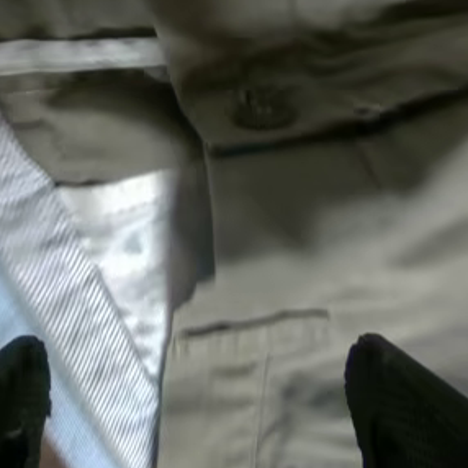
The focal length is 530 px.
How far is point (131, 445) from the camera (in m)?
0.194
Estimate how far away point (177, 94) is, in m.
0.148
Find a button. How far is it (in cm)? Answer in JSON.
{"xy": [264, 110], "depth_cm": 15.2}
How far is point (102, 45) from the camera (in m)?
0.141
